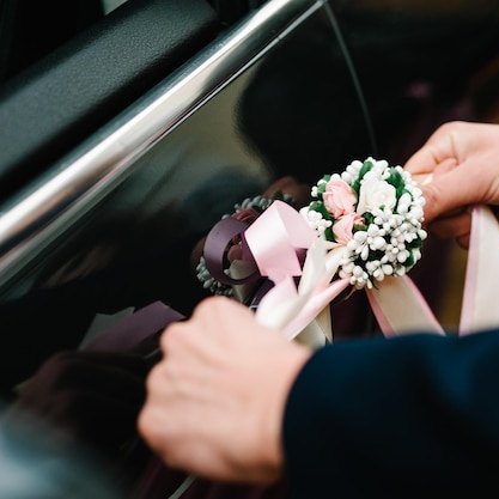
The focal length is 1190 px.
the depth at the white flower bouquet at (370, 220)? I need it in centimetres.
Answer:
Approximately 57.8 cm.
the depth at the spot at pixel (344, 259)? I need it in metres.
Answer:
0.575 m or so.
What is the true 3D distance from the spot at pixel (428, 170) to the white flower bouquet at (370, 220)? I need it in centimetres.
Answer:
I'd say 9.7 cm.
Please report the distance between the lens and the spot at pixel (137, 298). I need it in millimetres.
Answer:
I'd say 538 mm.
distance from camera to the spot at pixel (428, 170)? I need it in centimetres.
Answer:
66.5 cm.
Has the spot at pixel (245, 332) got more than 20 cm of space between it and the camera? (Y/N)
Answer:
Y
